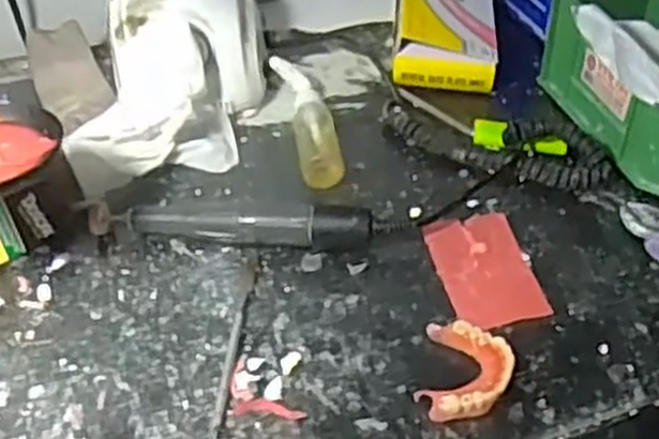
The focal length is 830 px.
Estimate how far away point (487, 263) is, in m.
0.516
